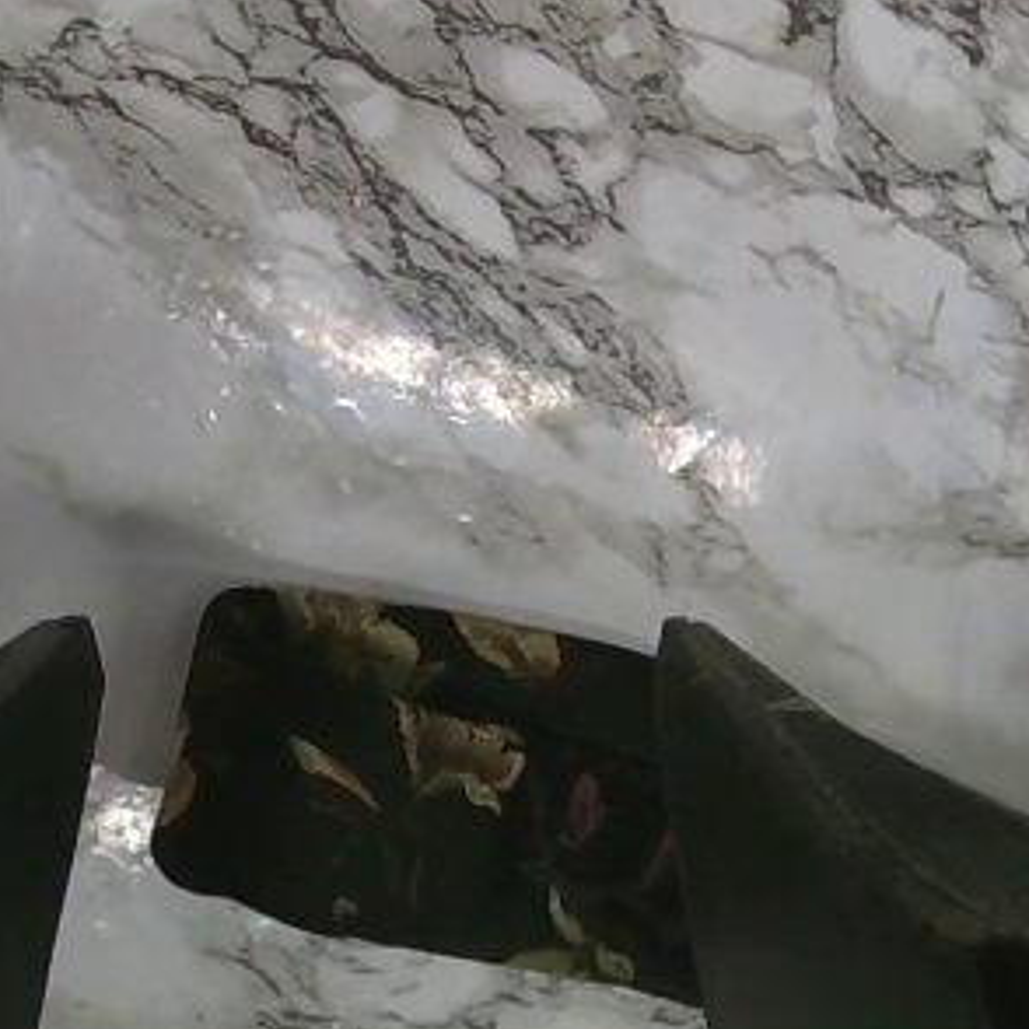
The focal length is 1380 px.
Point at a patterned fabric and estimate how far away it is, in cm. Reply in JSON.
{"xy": [411, 778], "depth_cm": 20.8}
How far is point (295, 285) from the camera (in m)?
0.202
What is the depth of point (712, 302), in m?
0.233
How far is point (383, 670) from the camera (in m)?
0.209
